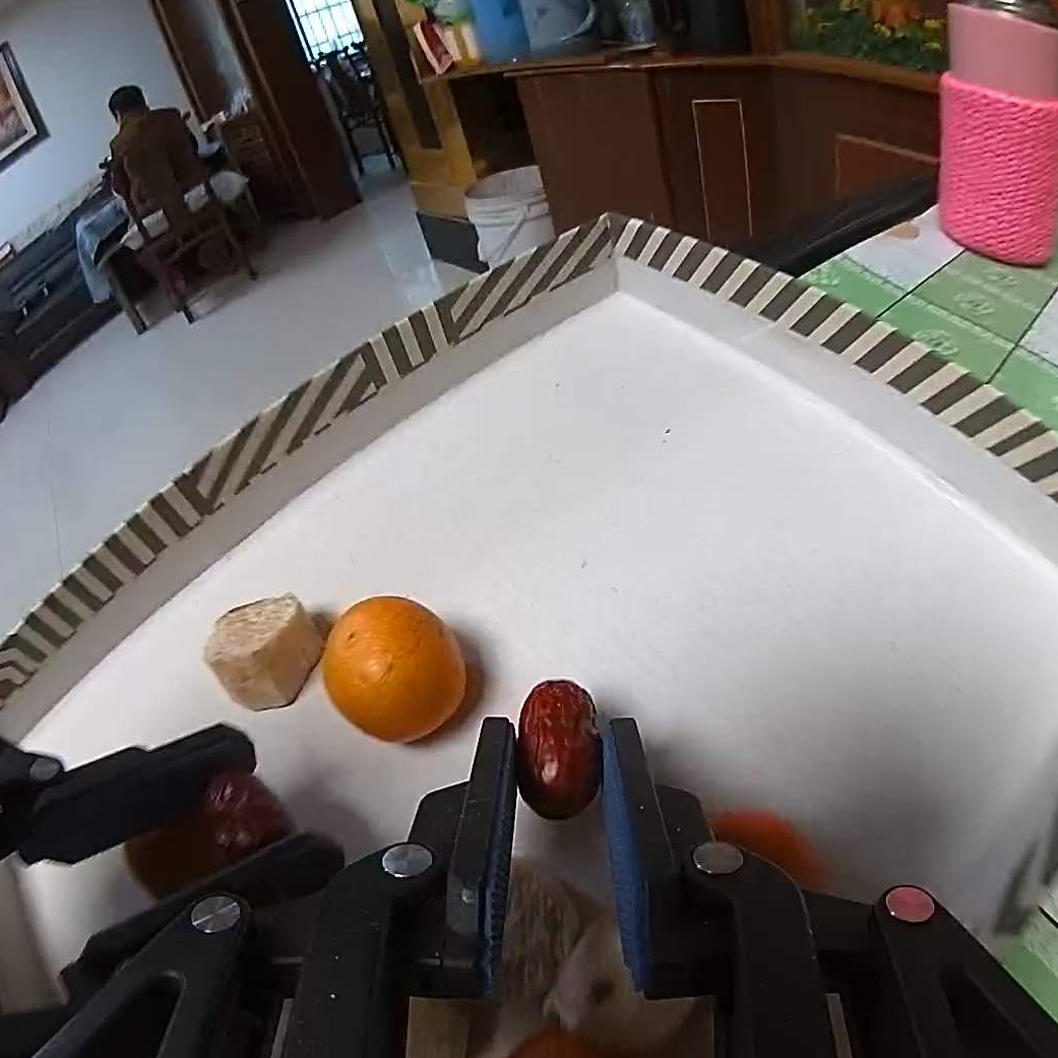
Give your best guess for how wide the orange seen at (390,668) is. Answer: around 3.3cm
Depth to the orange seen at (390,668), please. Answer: around 12.8cm
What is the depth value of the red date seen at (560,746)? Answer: around 11.2cm
